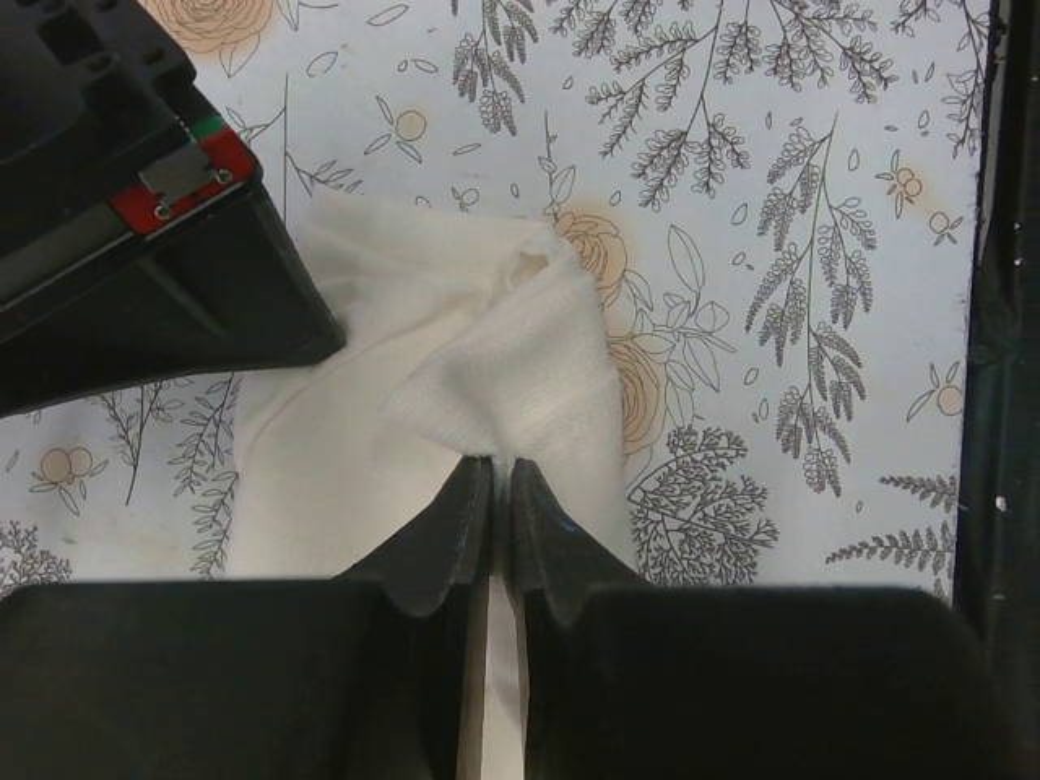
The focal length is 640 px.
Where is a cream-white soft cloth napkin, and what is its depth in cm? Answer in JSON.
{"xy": [488, 350], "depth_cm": 15.8}
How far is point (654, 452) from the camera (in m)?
0.186
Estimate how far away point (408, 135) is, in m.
0.190
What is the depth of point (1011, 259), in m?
0.184
